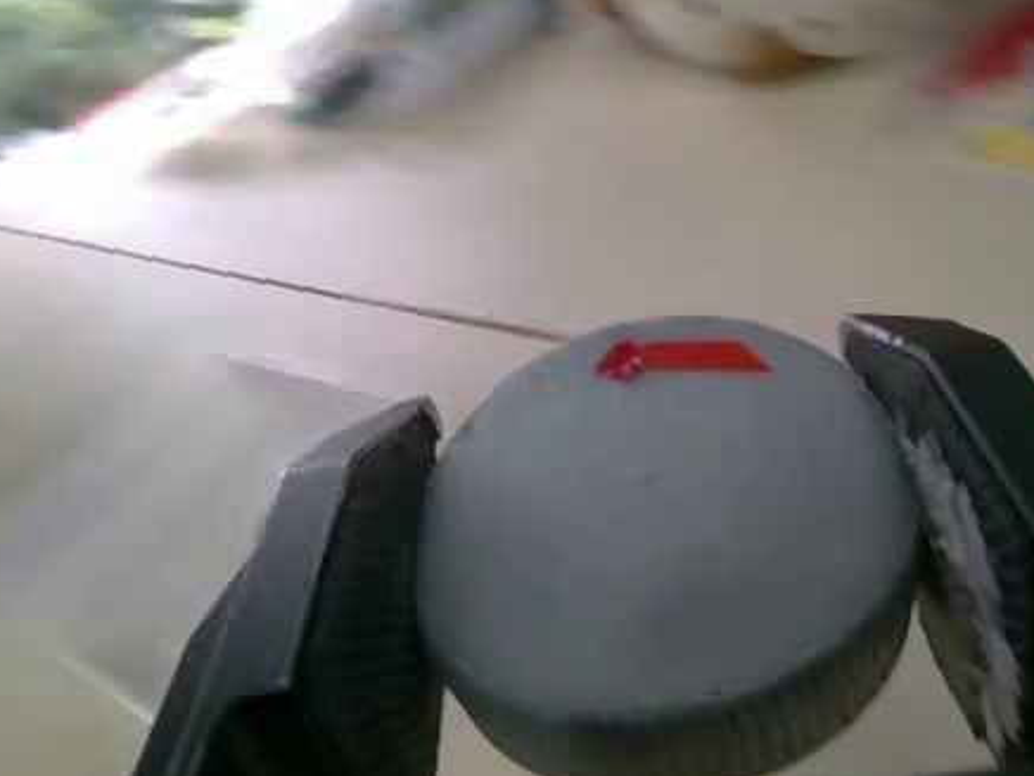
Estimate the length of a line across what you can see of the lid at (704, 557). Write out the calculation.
True size ~ 4.2 cm
Edges: (420, 557), (914, 557)
Apparent size = 914 - 420 = 494 px
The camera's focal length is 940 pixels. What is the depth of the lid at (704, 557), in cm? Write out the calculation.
Distance from the camera = focal length * true size / apparent size = 940 * 4.2 / 494 = 8.0 cm
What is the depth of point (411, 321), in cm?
32.9
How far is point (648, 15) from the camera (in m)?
0.396
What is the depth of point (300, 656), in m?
0.062
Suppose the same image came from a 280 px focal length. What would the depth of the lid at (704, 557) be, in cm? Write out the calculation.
Distance from the camera = focal length * true size / apparent size = 280 * 4.2 / 494 = 2.4 cm
